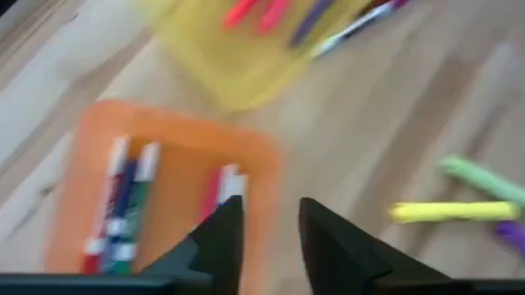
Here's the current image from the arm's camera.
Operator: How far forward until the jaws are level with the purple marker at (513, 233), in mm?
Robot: Approximately 158 mm.
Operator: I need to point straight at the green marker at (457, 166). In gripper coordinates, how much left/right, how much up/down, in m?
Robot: Right by 0.186 m and down by 0.052 m.
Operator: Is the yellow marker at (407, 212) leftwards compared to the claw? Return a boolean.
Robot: False
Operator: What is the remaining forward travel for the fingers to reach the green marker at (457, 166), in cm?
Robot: Approximately 17.9 cm.
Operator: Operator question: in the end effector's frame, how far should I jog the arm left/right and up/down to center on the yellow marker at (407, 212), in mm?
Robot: Right by 130 mm and down by 85 mm.
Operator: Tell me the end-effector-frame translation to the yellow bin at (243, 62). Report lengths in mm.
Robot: Left by 16 mm, up by 41 mm and forward by 183 mm.
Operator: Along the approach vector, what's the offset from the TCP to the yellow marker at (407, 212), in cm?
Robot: Approximately 15.0 cm.
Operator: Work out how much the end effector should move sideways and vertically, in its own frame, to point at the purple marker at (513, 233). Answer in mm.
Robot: Right by 240 mm and down by 111 mm.
